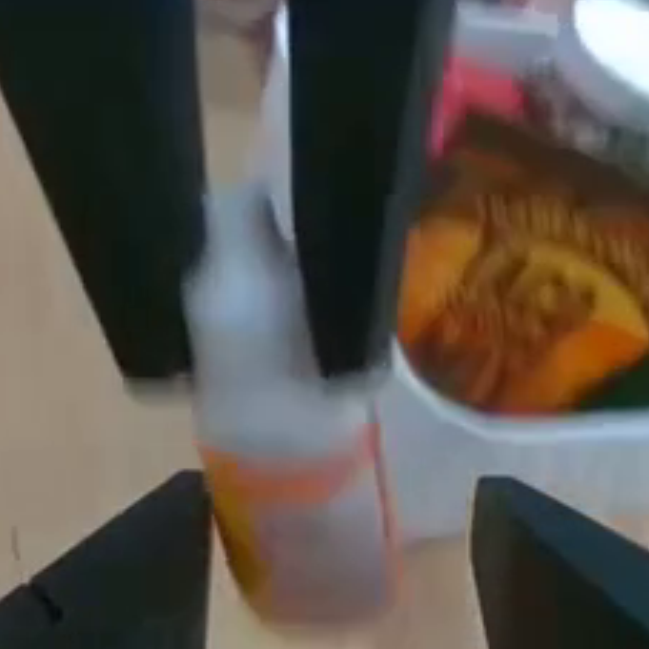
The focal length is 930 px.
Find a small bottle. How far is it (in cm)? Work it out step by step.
Position in the image: (287, 427)
Endpoints: (197, 420), (372, 393)
Span in the image = sqrt((372 - 197)**2 + (420 - 393)**2) = 177 px
Real span ~ 1.7 cm
Depth = focal length * real span / span in the image = 930 * 1.7 / 177 = 8.9 cm
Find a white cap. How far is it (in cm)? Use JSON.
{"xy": [630, 55], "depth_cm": 26.2}
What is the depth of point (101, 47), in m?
0.078
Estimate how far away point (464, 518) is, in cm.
26.3
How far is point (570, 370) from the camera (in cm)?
24.6
